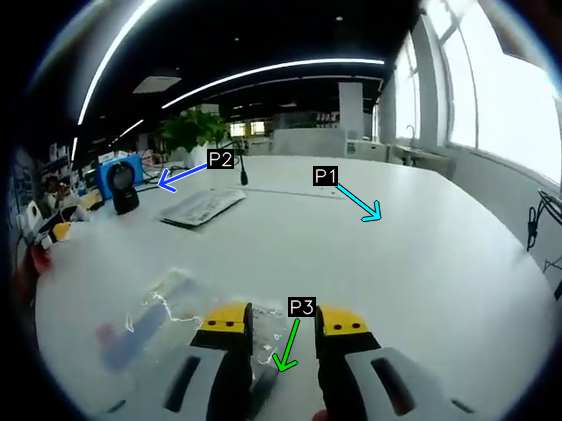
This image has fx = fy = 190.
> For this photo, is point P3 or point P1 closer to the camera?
point P3
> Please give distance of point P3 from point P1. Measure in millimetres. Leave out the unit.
271
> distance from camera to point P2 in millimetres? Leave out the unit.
592
